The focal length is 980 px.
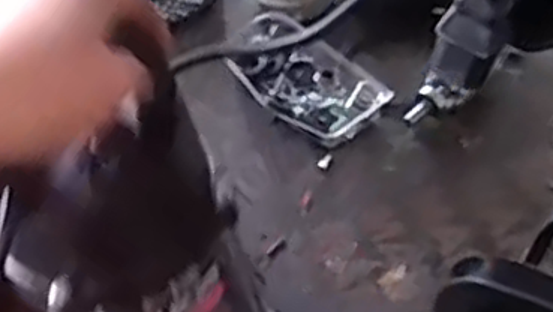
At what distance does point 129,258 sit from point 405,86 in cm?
49.7

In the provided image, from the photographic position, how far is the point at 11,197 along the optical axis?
46.4 centimetres

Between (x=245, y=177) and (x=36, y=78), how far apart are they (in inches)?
19.69

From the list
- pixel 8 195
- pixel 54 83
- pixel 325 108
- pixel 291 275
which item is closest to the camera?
pixel 54 83

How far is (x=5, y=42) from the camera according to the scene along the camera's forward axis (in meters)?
0.399

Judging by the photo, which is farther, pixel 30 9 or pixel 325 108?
pixel 325 108

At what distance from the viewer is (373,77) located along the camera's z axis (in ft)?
3.108

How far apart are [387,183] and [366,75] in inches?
4.68

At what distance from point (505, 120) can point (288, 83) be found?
0.210m

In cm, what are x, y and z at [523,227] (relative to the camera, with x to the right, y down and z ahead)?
(21.3, 6.1, 85.4)

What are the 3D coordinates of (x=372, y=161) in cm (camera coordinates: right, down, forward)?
(8.8, 0.5, 89.8)

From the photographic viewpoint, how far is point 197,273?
518 millimetres

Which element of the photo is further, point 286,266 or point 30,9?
point 286,266

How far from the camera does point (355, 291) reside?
81.5 centimetres

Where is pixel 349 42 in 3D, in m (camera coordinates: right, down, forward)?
(0.072, -0.111, 0.963)

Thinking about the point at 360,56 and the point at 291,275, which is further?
the point at 360,56

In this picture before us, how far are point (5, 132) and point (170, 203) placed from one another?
0.353ft

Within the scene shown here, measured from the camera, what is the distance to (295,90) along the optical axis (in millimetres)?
939

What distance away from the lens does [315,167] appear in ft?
2.953

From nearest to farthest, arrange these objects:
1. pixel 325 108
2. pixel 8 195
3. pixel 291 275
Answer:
pixel 8 195 < pixel 291 275 < pixel 325 108

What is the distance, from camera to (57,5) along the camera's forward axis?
418 millimetres

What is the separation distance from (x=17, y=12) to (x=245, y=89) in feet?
1.743

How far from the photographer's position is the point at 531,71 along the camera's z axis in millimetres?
960
